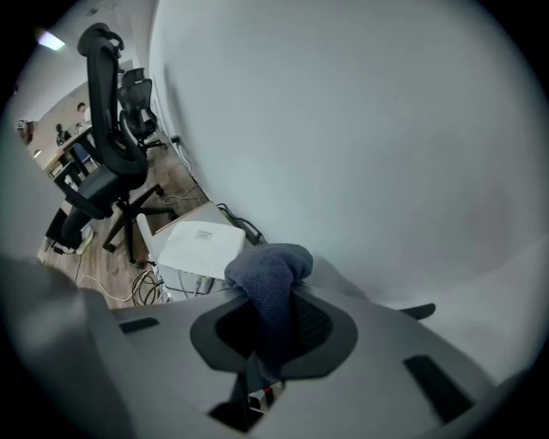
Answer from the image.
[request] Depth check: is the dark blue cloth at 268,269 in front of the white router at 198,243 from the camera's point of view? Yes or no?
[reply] Yes
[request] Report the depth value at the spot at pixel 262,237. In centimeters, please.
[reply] Roughly 37.3 cm
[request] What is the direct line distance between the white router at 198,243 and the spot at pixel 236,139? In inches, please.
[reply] Roughly 8.9 in
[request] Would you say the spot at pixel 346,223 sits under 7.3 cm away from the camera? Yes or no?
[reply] No
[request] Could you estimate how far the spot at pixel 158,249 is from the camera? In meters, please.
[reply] Roughly 0.260 m
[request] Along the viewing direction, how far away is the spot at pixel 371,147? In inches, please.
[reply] Roughly 3.2 in
